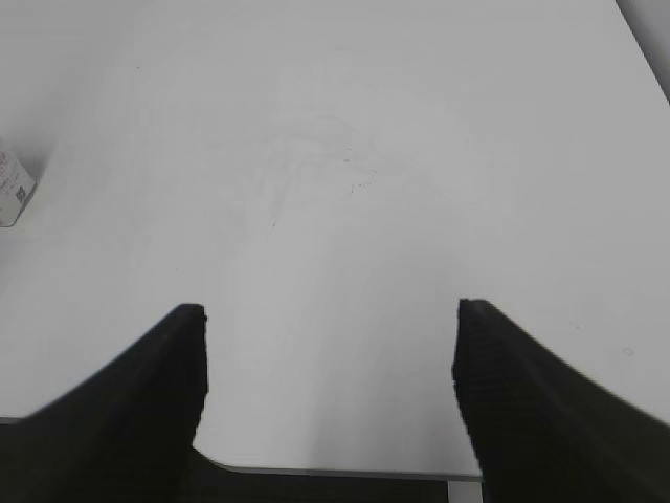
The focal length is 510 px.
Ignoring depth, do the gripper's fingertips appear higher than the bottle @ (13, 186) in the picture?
no
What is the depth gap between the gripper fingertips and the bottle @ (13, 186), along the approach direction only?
31.5 centimeters
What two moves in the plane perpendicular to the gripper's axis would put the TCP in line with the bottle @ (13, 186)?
left: 25.9 centimeters, down: 7.0 centimeters
